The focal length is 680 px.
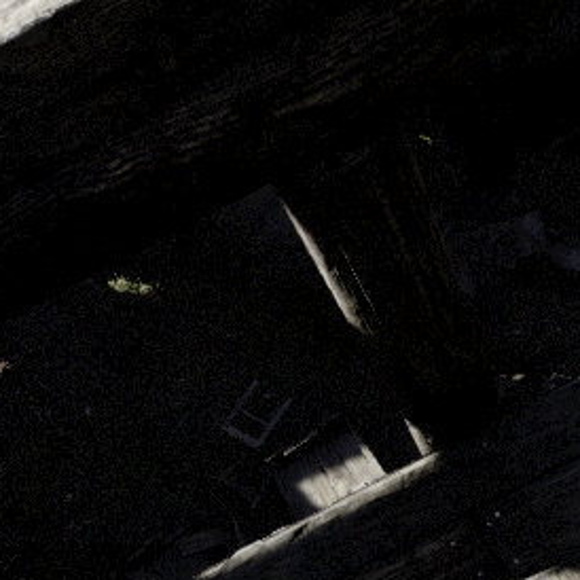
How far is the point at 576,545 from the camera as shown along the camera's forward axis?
131 inches

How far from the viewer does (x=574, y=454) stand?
3.63m

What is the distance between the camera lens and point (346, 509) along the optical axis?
388cm

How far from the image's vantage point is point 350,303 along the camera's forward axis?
3.05 metres

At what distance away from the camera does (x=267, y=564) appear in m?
3.83

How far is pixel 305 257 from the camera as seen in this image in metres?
8.99

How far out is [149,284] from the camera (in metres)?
9.78
